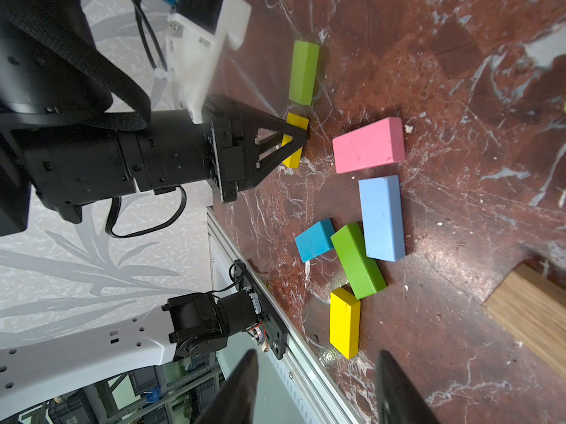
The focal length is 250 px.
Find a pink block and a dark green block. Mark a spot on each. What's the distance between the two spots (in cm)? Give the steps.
Pink block: pixel (372, 146), depth: about 18.9 cm
Dark green block: pixel (362, 269), depth: about 22.0 cm
Offset across the image: about 9.2 cm
Depth offset = 22.0 - 18.9 = 3.1 cm
Total distance = sqrt(offset across the image^2 + depth offset^2) = sqrt(9.2^2 + 3.1^2) = 9.7 cm
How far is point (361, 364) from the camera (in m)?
0.265
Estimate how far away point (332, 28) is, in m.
0.219
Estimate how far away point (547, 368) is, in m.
0.138
